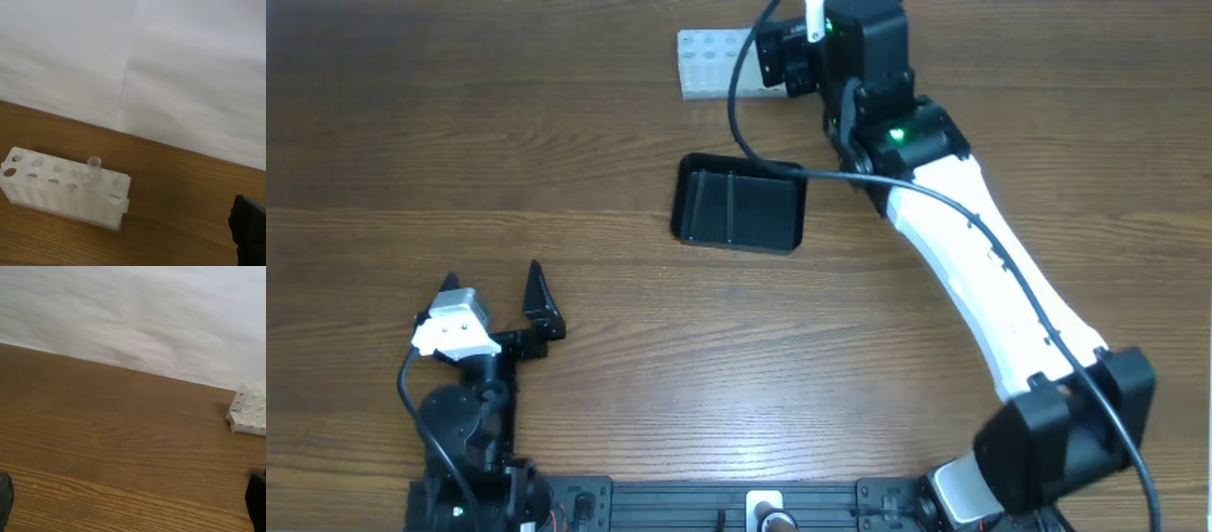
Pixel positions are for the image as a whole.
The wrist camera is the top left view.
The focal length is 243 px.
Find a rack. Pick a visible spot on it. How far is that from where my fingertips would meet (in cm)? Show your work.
Where the fingertips would meet: at (113, 209), depth ≈ 9.9 cm
Rack: at (43, 187), depth ≈ 32.7 cm
Forward = object depth - fingertip depth = 32.7 - 9.9 = 22.8 cm
Right of the fingertips ≈ -9.3 cm
Down from the fingertips ≈ 4.1 cm
Straight-line distance = √(forward² + right² + down²) = √(22.8² + (-9.3)² + 4.1²) = 25.0 cm
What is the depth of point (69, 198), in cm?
33.4
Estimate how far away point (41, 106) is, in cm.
50.7
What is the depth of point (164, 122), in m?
0.449
